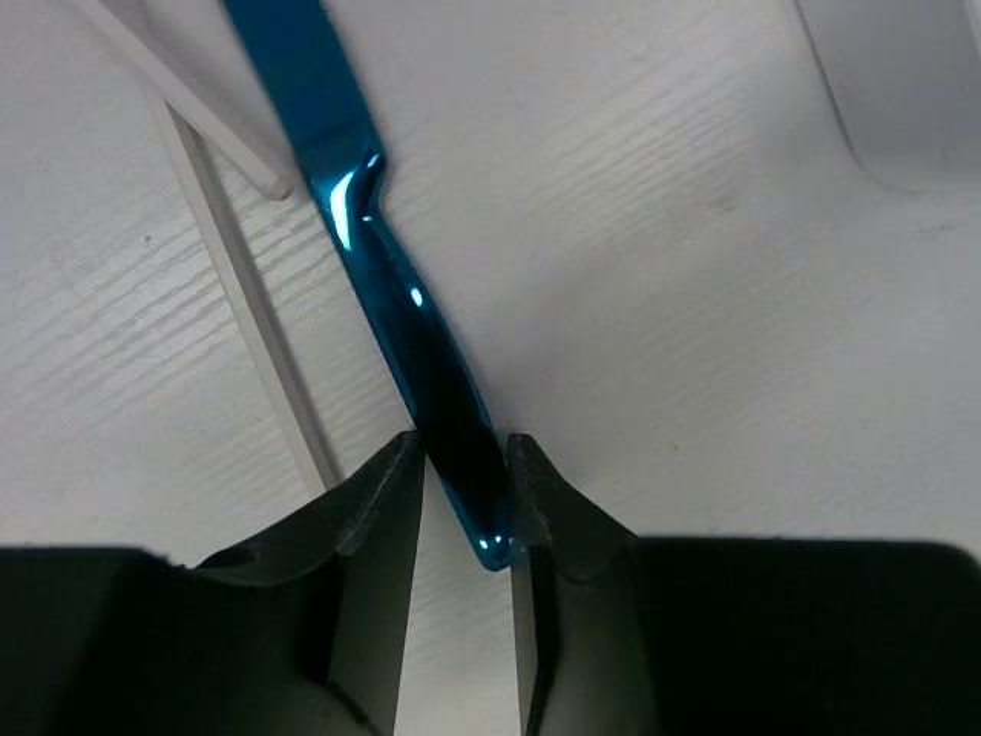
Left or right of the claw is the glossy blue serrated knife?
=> Left, no doubt.
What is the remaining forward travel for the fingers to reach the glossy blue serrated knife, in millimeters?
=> Still 48 millimetres.
